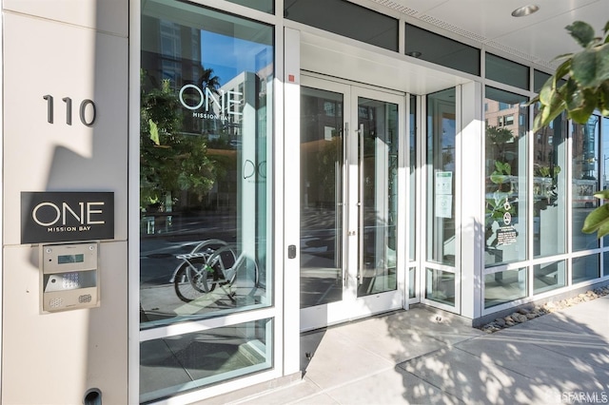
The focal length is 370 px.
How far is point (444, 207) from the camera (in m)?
4.340
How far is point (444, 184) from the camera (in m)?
4.328
